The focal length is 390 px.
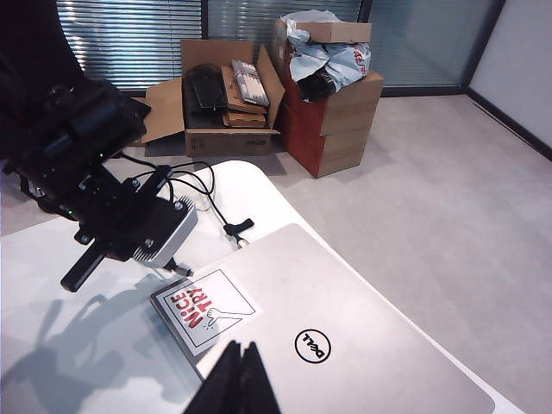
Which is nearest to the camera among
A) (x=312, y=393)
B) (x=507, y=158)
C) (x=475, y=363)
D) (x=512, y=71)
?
(x=312, y=393)

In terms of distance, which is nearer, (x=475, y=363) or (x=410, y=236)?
(x=475, y=363)

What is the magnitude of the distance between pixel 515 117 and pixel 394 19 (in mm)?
982

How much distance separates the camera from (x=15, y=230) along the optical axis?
4.847 feet

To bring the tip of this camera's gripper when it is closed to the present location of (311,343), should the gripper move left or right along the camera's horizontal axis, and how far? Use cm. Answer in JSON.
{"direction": "right", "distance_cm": 4.3}

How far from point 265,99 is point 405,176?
79.8 centimetres

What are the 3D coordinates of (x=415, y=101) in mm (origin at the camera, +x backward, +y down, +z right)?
(-2689, -713, 917)

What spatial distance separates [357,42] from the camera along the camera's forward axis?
1587mm

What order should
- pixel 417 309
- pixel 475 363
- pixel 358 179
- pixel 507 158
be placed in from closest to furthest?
pixel 475 363 < pixel 417 309 < pixel 358 179 < pixel 507 158

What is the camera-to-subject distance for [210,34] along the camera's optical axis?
2145 mm

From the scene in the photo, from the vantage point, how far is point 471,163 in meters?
2.137

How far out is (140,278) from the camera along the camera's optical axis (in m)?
0.495

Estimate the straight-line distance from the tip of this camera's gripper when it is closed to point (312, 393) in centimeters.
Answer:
33.5

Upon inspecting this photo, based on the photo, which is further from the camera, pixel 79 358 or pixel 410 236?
pixel 410 236

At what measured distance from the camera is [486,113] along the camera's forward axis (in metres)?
2.643

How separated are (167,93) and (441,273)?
5.234 ft

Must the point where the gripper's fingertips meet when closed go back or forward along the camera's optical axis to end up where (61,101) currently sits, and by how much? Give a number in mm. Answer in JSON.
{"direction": "forward", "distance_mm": 253}

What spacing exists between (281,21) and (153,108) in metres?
0.778

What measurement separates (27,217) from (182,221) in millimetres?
1469

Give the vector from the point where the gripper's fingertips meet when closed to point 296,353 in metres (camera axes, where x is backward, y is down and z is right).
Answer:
(-0.327, 0.121, 0.025)

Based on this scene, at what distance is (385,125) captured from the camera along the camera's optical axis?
237.2 centimetres

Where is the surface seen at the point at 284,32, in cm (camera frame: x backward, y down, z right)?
(-183.3, -80.7, 1.5)

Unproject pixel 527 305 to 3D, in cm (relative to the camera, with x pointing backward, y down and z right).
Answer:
(-142.2, 36.1, 88.9)

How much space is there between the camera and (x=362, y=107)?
67.80 inches

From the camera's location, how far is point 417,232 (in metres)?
1.658

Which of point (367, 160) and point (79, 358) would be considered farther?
point (367, 160)

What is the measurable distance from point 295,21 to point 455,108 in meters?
1.565
